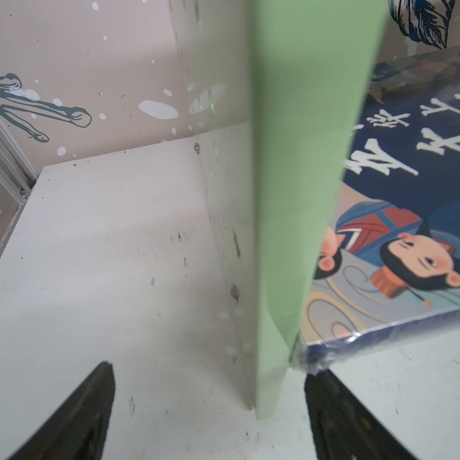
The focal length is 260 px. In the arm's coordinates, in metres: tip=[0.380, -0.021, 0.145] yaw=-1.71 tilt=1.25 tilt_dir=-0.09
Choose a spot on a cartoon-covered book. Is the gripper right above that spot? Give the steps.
Cartoon-covered book: pixel (459, 222)
Where the gripper would land: (231, 436)
Gap right in the picture ≈ 0.101 m
Gap up in the picture ≈ 0.039 m
Picture right, in the arm's axes = (cos(yaw), sin(yaw)) = (cos(-1.71), sin(-1.71)) = (-0.139, -0.990)
Picture up, in the arm's axes = (-sin(yaw), cos(yaw)) = (0.990, -0.139)
Move = gap right · picture right + gap up · picture up = 0.101 · (-0.139, -0.990) + 0.039 · (0.990, -0.139) = (0.025, -0.105) m
Goal = tip + move = (0.380, -0.021) + (0.025, -0.105) = (0.405, -0.126) m
Length of the move = √(0.025² + (-0.105)²) = 0.108 m
Lined up (within 0.02 m)? 0.108 ≥ 0.02, so no
